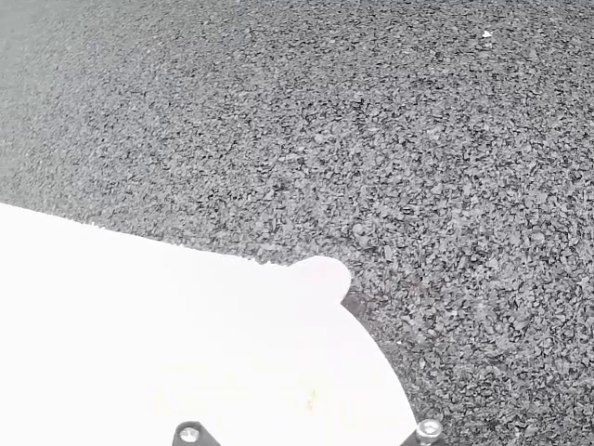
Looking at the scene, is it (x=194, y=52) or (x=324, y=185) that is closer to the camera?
(x=324, y=185)

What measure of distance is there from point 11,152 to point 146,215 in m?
0.110

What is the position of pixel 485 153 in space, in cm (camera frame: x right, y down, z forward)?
(4.6, -2.0, 12.0)

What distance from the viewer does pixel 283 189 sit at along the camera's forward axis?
13.7cm

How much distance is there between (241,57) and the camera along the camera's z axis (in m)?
0.166

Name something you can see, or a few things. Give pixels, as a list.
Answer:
- towel [324,277]

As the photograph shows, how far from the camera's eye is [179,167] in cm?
15.5

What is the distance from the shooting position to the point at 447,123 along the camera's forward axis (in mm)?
127

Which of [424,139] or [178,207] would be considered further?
[178,207]

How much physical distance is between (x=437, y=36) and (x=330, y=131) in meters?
0.046

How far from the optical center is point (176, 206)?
0.149 metres

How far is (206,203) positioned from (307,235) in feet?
0.112

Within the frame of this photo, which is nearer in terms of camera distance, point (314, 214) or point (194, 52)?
point (314, 214)

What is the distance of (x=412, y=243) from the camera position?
11.8cm

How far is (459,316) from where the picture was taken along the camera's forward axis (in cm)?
10.7

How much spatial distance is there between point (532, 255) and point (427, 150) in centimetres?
3.9

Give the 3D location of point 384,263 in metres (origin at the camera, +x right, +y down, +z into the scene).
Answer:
(0.019, 0.007, 0.119)

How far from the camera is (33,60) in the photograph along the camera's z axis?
237 mm
